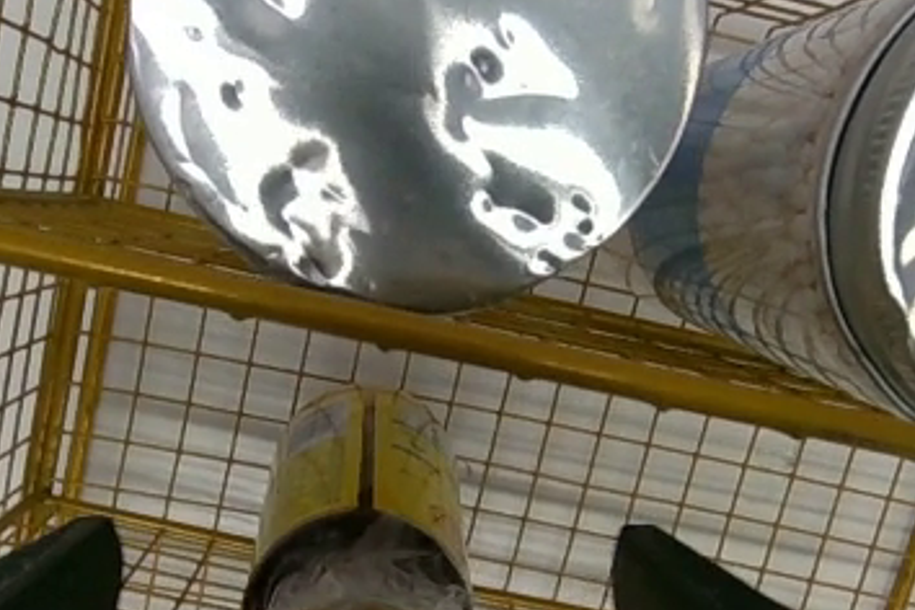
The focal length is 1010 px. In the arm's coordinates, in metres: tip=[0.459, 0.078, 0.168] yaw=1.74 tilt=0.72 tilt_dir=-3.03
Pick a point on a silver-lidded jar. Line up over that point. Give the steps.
Silver-lidded jar: pixel (422, 3)
Where the gripper would land: (365, 542)
Error right in the image: about 0.005 m
Error up in the image: about 0.065 m
Image right, in the arm's axes = (cos(yaw), sin(yaw)) = (cos(1.74), sin(1.74)) = (-0.168, 0.986)
Image up, in the arm's axes = (-sin(yaw), cos(yaw)) = (-0.986, -0.168)
Move = error right * image right + error up * image up = 0.005 * (-0.168, 0.986) + 0.065 * (-0.986, -0.168) = (-0.065, -0.006) m
New position = tip + move = (0.459, 0.078) + (-0.065, -0.006) = (0.394, 0.072) m
Length of the move = sqrt((-0.065)^2 + (-0.006)^2) = 0.065 m
Lined up before the move (within 0.02 m)? 0.065 >= 0.02, so no
